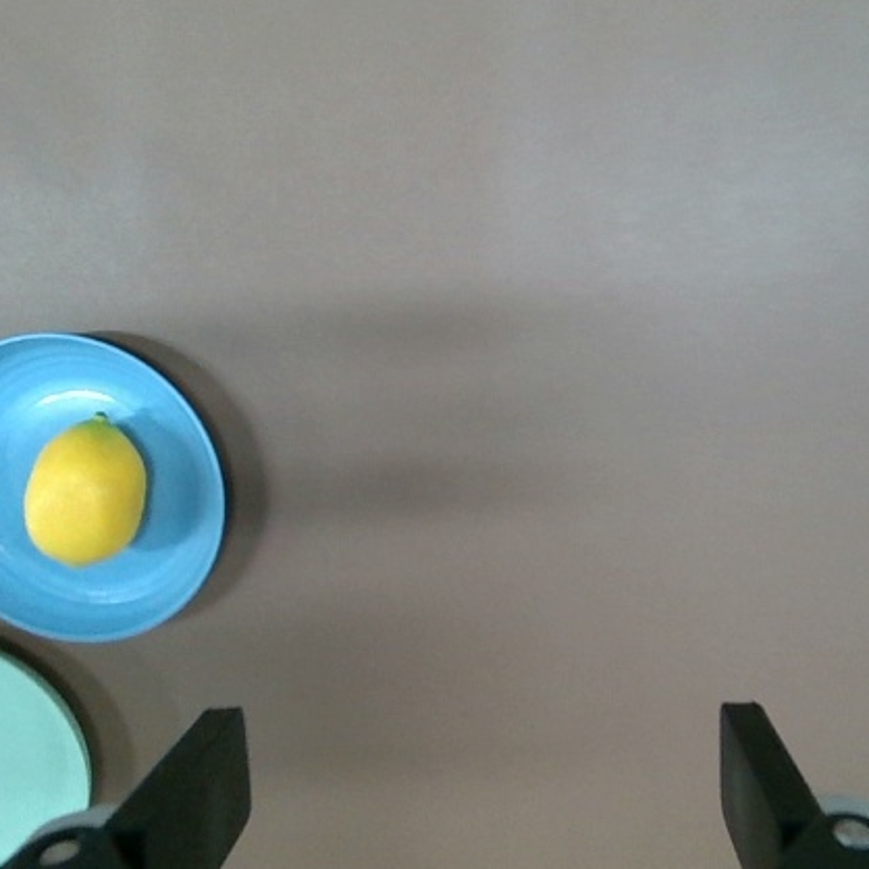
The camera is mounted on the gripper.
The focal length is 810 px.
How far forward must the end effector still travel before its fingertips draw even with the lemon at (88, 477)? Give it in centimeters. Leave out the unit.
30.6
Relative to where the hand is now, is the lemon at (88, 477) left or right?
left
